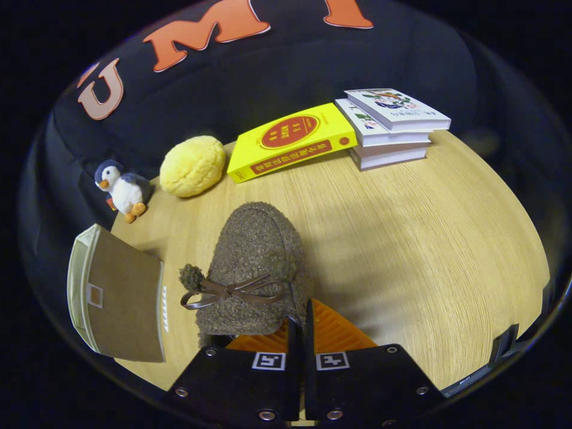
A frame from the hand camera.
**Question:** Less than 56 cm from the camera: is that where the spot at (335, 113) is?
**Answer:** yes

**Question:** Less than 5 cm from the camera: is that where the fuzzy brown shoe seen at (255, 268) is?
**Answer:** no

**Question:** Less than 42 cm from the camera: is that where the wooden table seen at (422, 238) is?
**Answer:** yes

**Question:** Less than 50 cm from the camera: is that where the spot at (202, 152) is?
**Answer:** yes

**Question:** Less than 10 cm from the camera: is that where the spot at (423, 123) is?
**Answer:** no

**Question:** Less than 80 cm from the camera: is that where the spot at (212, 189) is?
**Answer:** yes

